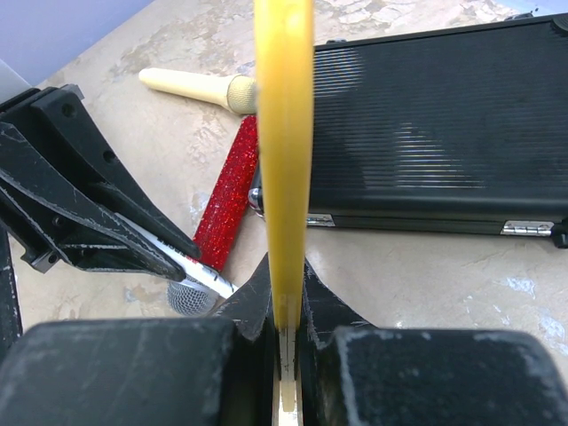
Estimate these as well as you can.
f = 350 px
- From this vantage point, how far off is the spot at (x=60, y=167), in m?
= 0.201
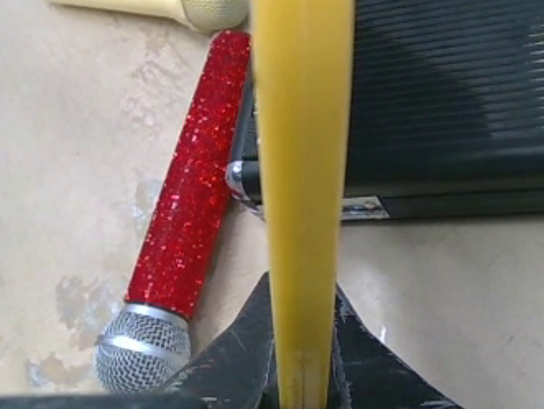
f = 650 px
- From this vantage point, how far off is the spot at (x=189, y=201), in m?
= 0.370
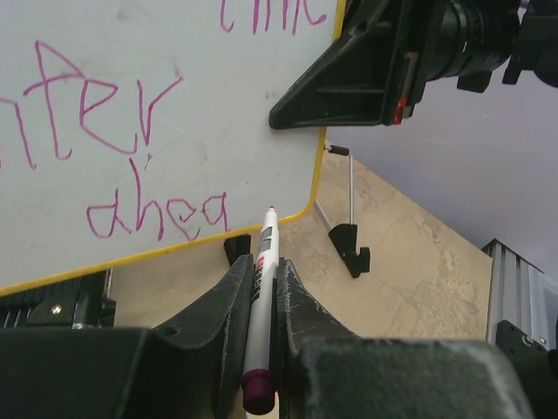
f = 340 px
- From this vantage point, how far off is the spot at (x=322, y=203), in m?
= 0.499
